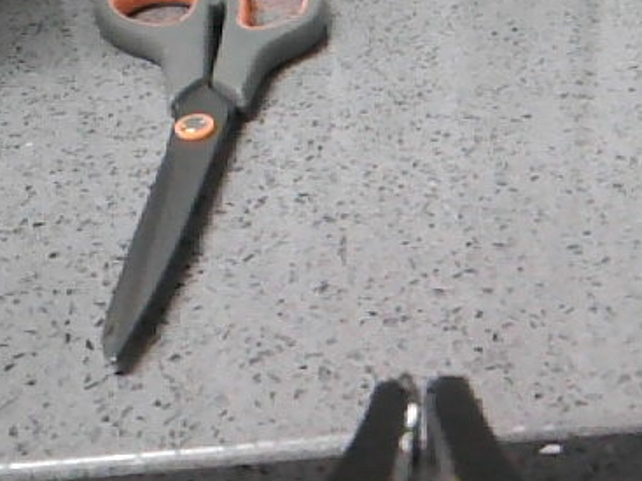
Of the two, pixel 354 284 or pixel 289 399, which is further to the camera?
pixel 354 284

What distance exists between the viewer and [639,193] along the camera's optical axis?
21.2cm

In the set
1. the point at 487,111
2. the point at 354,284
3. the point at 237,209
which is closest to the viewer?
the point at 354,284

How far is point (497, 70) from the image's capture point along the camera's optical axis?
26.7 centimetres

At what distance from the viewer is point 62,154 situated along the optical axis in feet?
0.83

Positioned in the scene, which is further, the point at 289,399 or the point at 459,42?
the point at 459,42

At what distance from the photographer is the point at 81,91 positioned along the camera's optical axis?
28.0 cm

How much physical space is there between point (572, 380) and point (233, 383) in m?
0.07

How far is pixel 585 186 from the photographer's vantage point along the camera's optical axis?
0.709 ft

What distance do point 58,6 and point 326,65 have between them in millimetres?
116

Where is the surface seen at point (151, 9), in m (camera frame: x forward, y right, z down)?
(0.322, -0.062, -0.085)

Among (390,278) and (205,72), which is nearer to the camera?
(390,278)

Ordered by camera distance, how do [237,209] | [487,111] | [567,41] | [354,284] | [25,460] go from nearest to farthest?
[25,460]
[354,284]
[237,209]
[487,111]
[567,41]

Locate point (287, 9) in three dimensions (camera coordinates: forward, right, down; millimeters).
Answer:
(313, -12, -84)

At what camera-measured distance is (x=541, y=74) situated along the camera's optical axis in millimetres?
262

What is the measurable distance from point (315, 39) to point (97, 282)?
12.2cm

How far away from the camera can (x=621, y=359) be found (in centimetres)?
17.1

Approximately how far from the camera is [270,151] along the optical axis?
24.3cm

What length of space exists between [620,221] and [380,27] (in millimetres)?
129

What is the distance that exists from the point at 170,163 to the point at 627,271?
0.12 meters

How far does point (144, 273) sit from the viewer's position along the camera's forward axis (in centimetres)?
20.1

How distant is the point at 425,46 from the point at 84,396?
0.16 meters

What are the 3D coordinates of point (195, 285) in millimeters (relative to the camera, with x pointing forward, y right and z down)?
(203, -29, 10)
